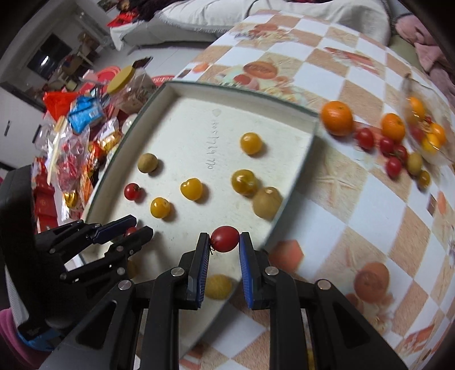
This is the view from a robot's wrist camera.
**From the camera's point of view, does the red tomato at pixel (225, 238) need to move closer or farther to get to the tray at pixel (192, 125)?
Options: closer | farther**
farther

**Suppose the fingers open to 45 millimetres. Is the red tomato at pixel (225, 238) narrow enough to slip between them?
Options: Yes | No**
Yes

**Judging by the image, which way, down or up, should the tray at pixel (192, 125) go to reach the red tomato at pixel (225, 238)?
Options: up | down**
down

